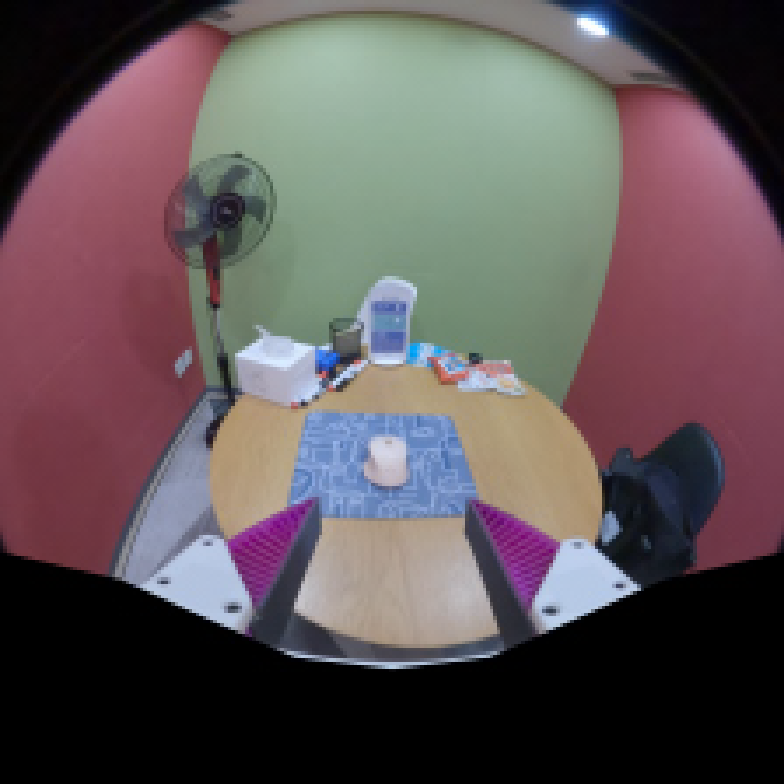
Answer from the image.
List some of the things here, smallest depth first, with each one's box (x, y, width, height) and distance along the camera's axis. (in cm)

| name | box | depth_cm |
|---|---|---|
| blue patterned placemat | [287, 413, 189, 105] | 52.5 |
| white tissue box | [234, 340, 84, 66] | 58.9 |
| black mesh pen holder | [329, 318, 35, 46] | 74.7 |
| white electronic device | [368, 298, 42, 70] | 75.1 |
| black standing fan | [164, 154, 112, 256] | 76.4 |
| orange snack packet | [427, 354, 42, 31] | 77.2 |

